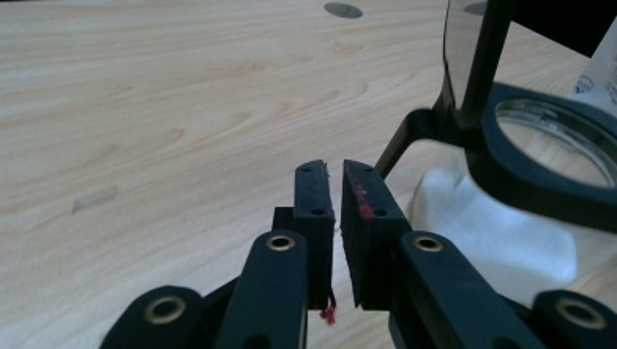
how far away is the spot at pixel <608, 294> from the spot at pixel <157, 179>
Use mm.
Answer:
262 mm
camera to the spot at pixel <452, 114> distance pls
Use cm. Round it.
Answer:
14 cm
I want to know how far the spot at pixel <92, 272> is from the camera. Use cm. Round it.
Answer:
15 cm
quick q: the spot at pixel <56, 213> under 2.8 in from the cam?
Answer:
nope
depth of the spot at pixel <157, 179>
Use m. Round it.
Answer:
0.20 m
